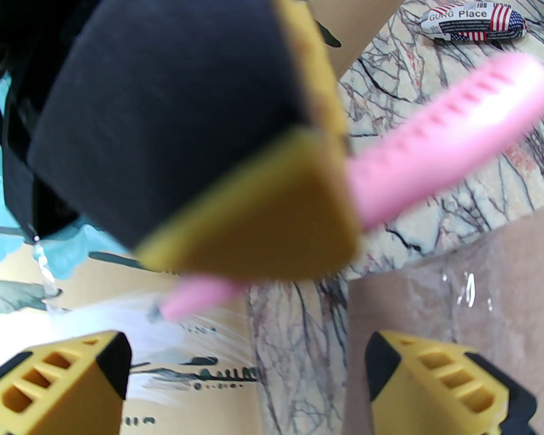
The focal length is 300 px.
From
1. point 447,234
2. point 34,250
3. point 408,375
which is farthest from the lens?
point 34,250

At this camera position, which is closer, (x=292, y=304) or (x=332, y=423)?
(x=332, y=423)

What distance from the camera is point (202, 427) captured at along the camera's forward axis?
371 mm

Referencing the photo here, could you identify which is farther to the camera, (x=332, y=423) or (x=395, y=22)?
(x=395, y=22)

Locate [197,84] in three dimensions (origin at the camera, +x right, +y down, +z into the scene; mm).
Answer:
(-8, -15, 30)

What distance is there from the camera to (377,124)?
1.207 ft

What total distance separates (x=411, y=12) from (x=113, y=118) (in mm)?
481

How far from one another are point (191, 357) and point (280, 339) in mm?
156

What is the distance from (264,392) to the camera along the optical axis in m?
0.427

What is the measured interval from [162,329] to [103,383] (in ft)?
1.397

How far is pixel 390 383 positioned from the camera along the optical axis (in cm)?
7.6

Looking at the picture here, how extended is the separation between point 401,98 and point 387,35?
13.2 cm

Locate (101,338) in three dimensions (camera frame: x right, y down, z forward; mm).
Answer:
(-54, 40, 77)

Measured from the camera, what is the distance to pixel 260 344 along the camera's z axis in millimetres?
475

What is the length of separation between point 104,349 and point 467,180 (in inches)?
12.42

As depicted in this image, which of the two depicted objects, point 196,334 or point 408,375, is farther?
point 196,334

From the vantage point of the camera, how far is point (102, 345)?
73 millimetres

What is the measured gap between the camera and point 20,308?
1.001 feet

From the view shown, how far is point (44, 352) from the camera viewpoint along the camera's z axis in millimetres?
60

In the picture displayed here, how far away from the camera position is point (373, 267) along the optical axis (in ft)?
1.088

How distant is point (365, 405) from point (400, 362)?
75 millimetres

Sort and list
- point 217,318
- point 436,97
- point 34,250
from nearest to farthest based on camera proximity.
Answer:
point 436,97
point 34,250
point 217,318

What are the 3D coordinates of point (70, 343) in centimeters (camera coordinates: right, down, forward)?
(-6.3, 4.2, 6.9)
